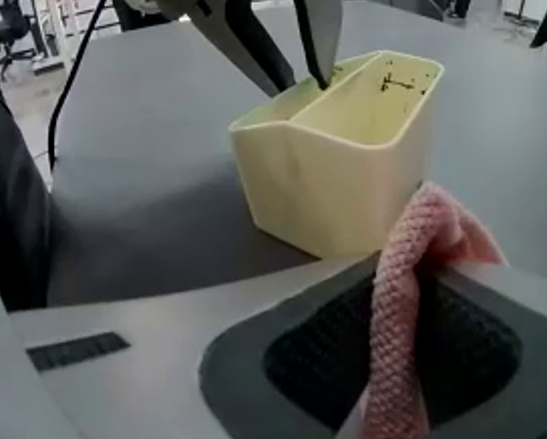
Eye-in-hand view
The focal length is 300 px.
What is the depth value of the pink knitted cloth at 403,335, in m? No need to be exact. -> 0.07 m
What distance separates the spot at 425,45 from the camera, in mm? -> 463 mm
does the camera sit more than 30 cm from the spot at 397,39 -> Yes
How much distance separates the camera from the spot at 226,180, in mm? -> 287 mm
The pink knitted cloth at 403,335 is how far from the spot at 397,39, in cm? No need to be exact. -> 60 cm
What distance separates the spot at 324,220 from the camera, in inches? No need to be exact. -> 7 in
